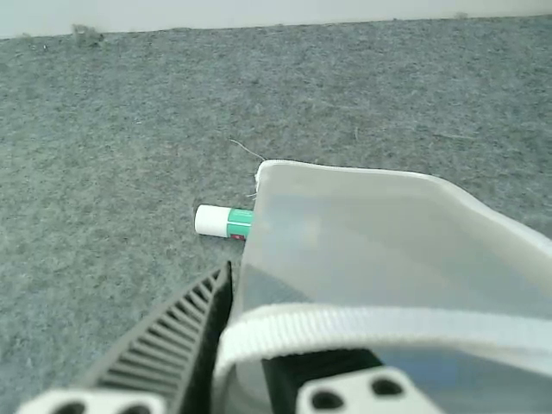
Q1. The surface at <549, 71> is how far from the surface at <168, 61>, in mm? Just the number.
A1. 325

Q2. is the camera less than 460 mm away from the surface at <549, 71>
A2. yes

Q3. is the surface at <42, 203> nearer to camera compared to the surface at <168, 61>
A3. yes

